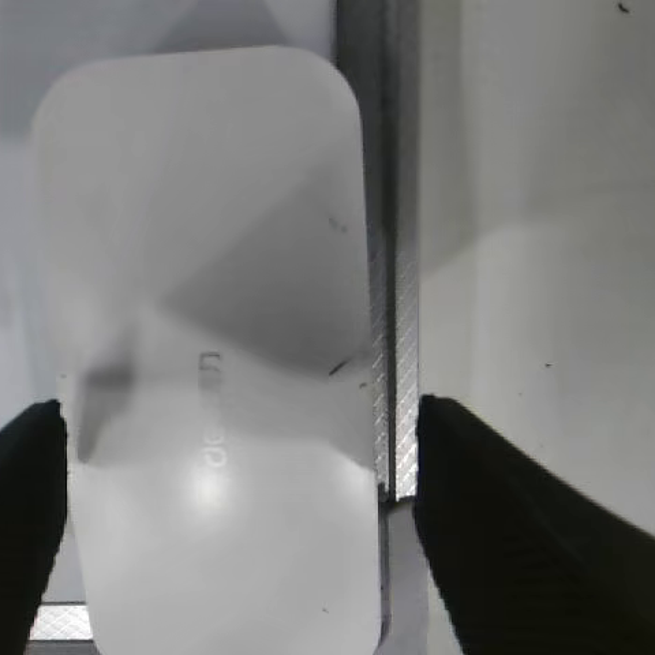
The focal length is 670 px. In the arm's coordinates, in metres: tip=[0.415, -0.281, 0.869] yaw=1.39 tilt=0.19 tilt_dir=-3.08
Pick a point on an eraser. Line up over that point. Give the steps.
Eraser: pixel (216, 341)
Going straight down, the gripper lands at: (239, 428)
Offset right in the image ≈ -0.004 m
Offset up in the image ≈ 0.017 m
Image right, in the arm's axes = (cos(yaw), sin(yaw)) = (cos(1.39), sin(1.39)) = (0.180, 0.984)
Image up, in the arm's axes = (-sin(yaw), cos(yaw)) = (-0.984, 0.180)
Move = offset right * image right + offset up * image up = -0.004 * (0.180, 0.984) + 0.017 * (-0.984, 0.180) = (-0.017, -0.001) m
New position = tip + move = (0.415, -0.281) + (-0.017, -0.001) = (0.398, -0.282) m
Distance to move = sqrt((-0.017)^2 + (-0.001)^2) = 0.017 m
Lined up before moving (within 0.02 m)? 0.017 < 0.02, so yes
